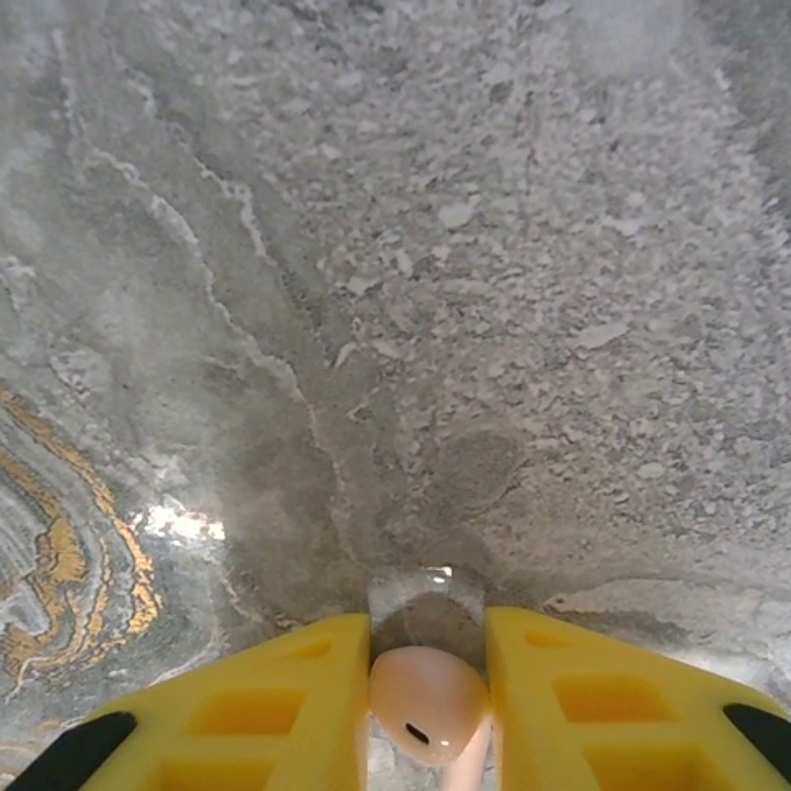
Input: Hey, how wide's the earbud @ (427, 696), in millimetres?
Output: 17 mm
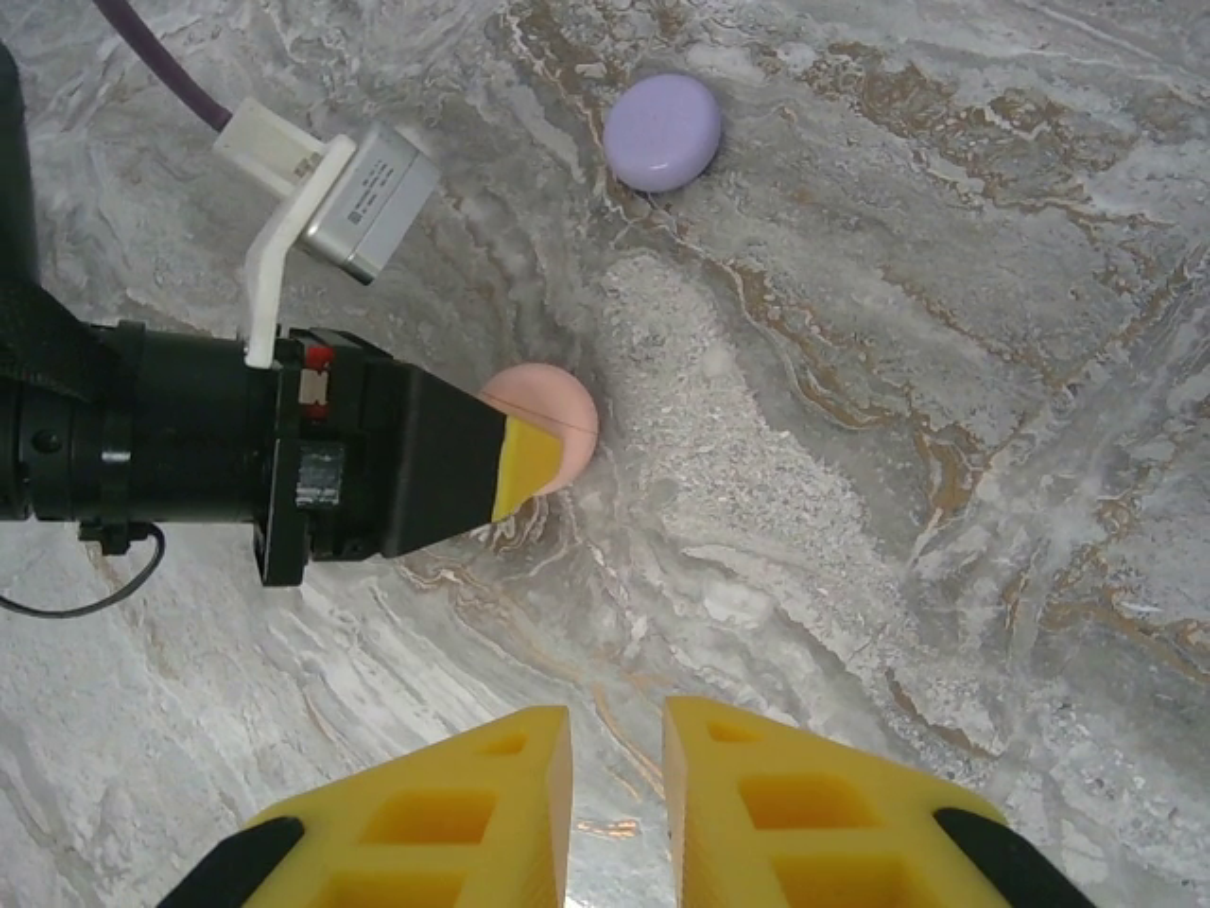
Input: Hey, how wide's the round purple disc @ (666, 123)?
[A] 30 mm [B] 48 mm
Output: [B] 48 mm
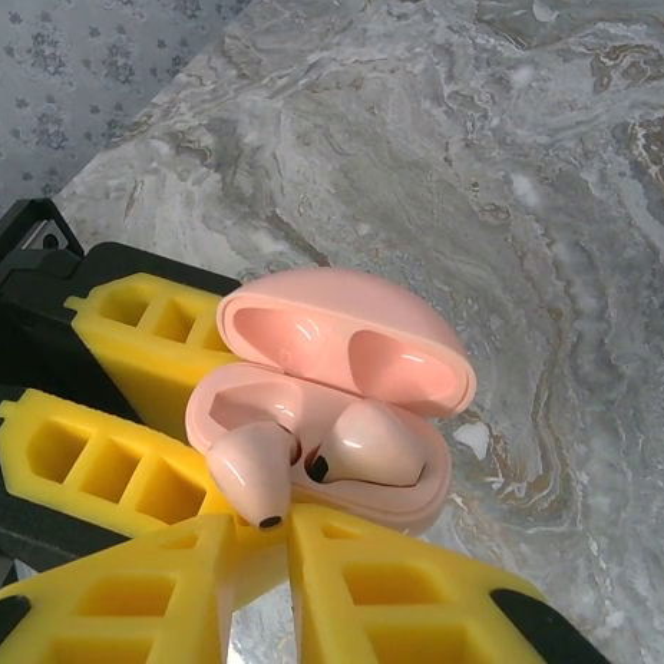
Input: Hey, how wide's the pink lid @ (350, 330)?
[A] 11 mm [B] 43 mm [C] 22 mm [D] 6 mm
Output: [C] 22 mm
